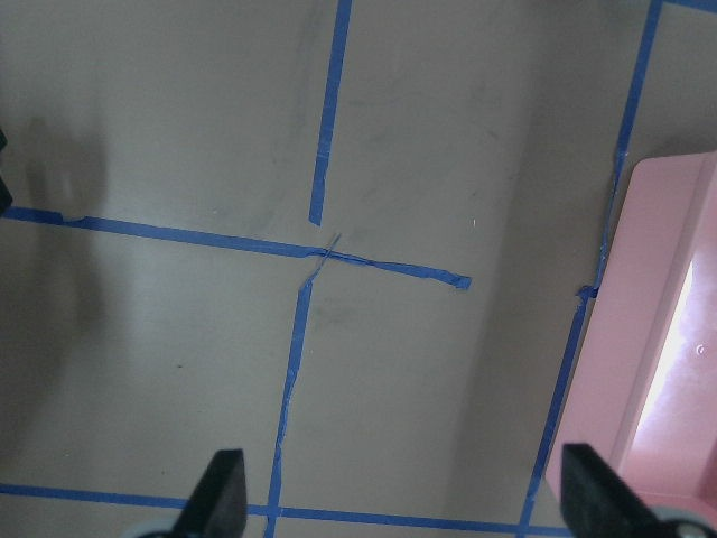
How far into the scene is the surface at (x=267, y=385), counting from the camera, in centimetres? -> 43.7 cm
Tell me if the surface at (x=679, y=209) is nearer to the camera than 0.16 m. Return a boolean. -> false
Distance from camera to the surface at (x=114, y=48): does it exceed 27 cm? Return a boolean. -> true
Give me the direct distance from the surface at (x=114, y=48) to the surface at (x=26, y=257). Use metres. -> 0.171 m
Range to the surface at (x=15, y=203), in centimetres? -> 38.7 cm
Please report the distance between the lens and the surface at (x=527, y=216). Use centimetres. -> 42.5 cm
